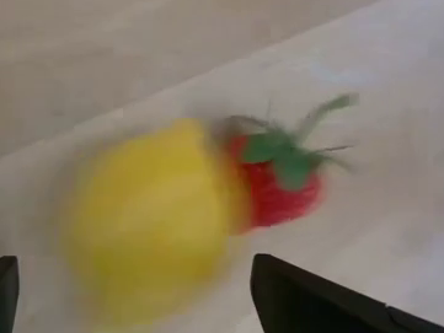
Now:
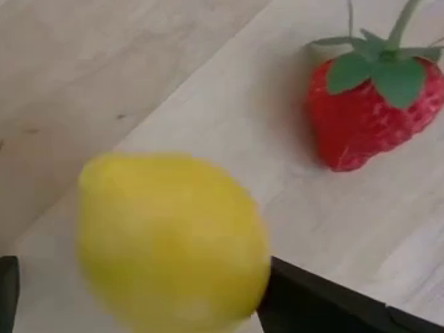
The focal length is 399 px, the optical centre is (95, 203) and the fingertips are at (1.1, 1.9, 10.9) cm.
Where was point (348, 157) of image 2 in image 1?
[241, 222]
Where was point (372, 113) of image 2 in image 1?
[265, 189]
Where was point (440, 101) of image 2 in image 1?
[315, 197]
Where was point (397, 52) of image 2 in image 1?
[295, 149]
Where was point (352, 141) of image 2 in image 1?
[246, 208]
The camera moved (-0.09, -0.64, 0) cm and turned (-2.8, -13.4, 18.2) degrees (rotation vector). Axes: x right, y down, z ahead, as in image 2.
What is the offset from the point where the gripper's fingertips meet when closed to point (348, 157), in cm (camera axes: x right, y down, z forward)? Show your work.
In image 1: (241, 222)
Lens distortion: small
With the camera's turn undone = (241, 222) rotated by (2.8, 13.4, -18.2) degrees = (353, 135)
Disparity in y = 135 - 157 = -22 px
Pixels from centre = 135 - 203 = -68 px
Depth = (focal length * move down - pixels from centre * move ahead) / disparity = (399 * (-0.64) - (-68) * 0) / (-22) = (-255.36 - 0) / (-22) = -255.36 / (-22) = 11.6 cm
Right of the camera = (x - centre x) * depth / focal length = (348 - 95) * 11.6 / 399 = 7.4 cm
Down from the camera = (y - centre y) * depth / focal length = (157 - 203) * 11.6 / 399 = -1.3 cm
Offset = (right, down, depth) - fingertips = (7.4, -1.3, 11.6) - (1.1, 1.9, 10.9) = (6.3, -3.2, 0.7) cm
Between the fingers? no
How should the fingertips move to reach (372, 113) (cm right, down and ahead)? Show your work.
In image 1: (265, 189)
Lens distortion: small
With the camera's turn undone = (265, 189) rotated by (2.8, 13.4, -18.2) degrees = (371, 90)
Disparity in y = 90 - 113 = -23 px
Pixels from centre = 90 - 203 = -113 px
Depth = (focal length * move down - pixels from centre * move ahead) / disparity = (399 * (-0.64) - (-113) * 0) / (-23) = (-255.36 - 0) / (-23) = -255.36 / (-23) = 11.1 cm
Right of the camera = (x - centre x) * depth / focal length = (372 - 95) * 11.1 / 399 = 7.7 cm
Down from the camera = (y - centre y) * depth / focal length = (113 - 203) * 11.1 / 399 = -2.5 cm
Offset = (right, down, depth) - fingertips = (7.7, -2.5, 11.1) - (1.1, 1.9, 10.9) = (6.6, -4.4, 0.2) cm
Between the fingers? no
